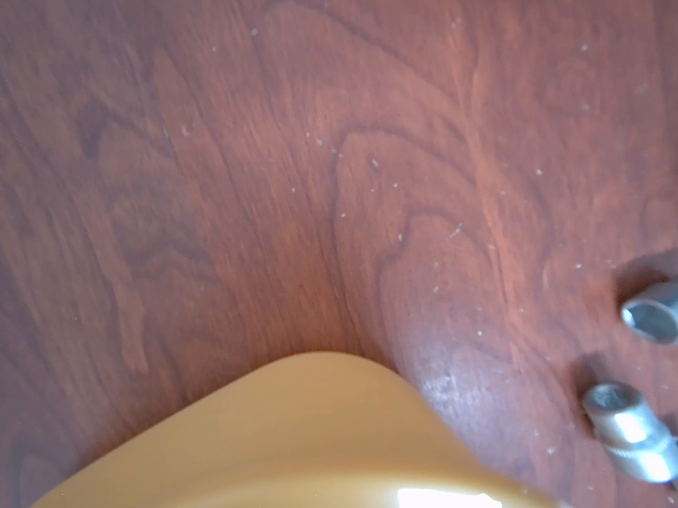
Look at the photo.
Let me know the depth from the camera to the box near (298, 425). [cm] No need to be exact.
about 7 cm
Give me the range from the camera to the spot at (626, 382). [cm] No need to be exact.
about 11 cm
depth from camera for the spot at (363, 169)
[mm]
about 95 mm
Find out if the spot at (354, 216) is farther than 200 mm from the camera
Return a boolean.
false
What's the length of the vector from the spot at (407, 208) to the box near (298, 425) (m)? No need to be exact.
about 0.07 m
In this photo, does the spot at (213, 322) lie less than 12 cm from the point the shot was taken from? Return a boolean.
true
